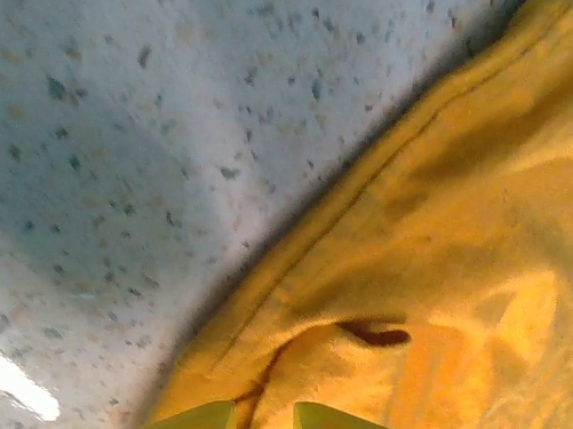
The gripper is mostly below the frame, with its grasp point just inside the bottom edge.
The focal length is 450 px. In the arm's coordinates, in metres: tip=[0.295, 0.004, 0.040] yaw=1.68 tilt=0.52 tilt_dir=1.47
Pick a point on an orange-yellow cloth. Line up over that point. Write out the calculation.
Orange-yellow cloth: at (470, 237)
Going straight down, the gripper lands at: (221, 357)
Offset right in the image ≈ 0.081 m
Offset up in the image ≈ 0.013 m
Image right, in the arm's axes = (cos(yaw), sin(yaw)) = (cos(1.68), sin(1.68)) = (-0.109, 0.994)
Image up, in the arm's axes = (-sin(yaw), cos(yaw)) = (-0.994, -0.109)
Move = offset right × image right + offset up × image up = 0.081 × (-0.109, 0.994) + 0.013 × (-0.994, -0.109) = (-0.022, 0.079) m
Target = tip + move = (0.295, 0.004) + (-0.022, 0.079) = (0.273, 0.083) m
Length of the move = √((-0.022)² + 0.079²) = 0.082 m
Lined up already (within 0.02 m)? 0.082 ≥ 0.02, so no
